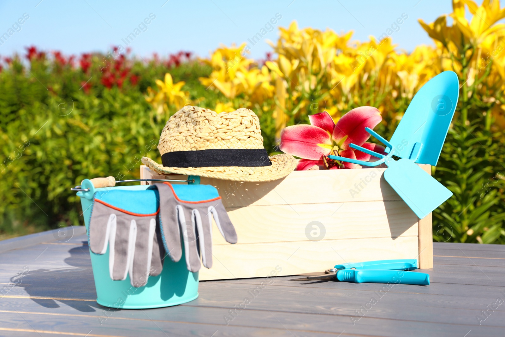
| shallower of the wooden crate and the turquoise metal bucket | the turquoise metal bucket |
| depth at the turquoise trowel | 37.6 inches |
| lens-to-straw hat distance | 34.1 inches |
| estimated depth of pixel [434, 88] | 38.6 inches |
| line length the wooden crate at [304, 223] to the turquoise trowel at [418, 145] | 8.7 inches |
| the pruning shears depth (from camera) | 34.3 inches |
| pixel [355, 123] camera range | 38.7 inches |
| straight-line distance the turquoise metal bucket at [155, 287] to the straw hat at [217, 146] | 8.6 inches |
